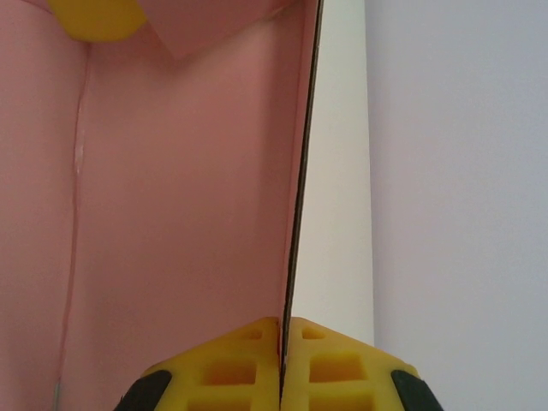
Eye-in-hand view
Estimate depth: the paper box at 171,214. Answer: about 0.152 metres
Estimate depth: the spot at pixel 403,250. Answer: about 0.460 metres
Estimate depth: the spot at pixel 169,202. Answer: about 0.152 metres
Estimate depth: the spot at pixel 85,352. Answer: about 0.152 metres
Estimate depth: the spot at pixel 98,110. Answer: about 0.154 metres
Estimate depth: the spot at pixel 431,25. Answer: about 0.388 metres
